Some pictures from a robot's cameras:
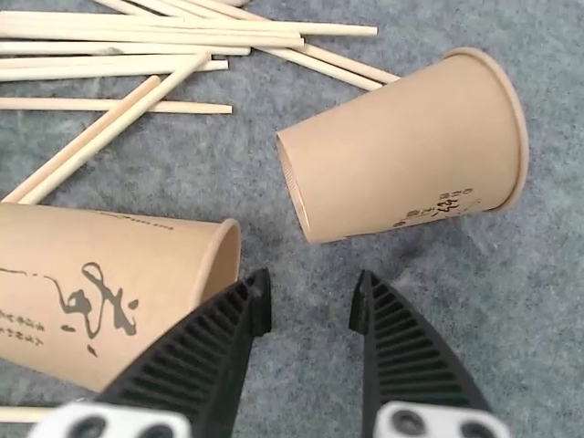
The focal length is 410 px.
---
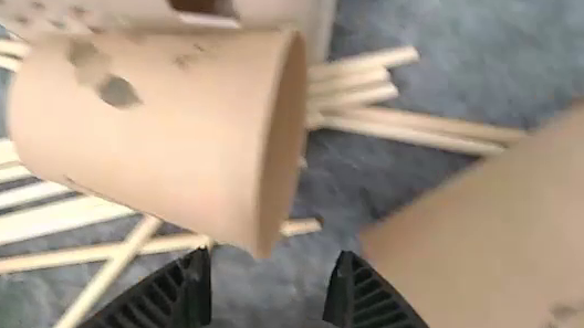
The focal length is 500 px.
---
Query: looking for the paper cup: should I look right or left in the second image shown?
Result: left
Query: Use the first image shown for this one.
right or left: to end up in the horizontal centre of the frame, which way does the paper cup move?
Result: left
